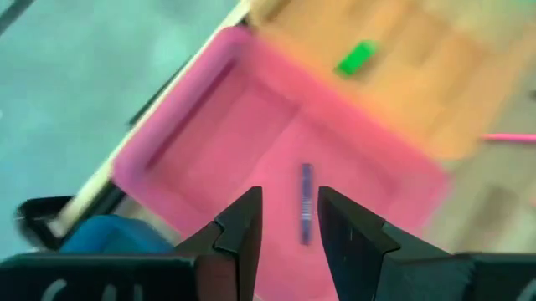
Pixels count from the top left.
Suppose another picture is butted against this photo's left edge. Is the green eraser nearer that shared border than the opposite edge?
no

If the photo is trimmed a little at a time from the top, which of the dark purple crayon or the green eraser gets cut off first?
the green eraser

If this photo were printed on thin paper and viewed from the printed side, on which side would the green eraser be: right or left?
right

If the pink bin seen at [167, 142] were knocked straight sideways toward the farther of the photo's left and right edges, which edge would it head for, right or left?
right

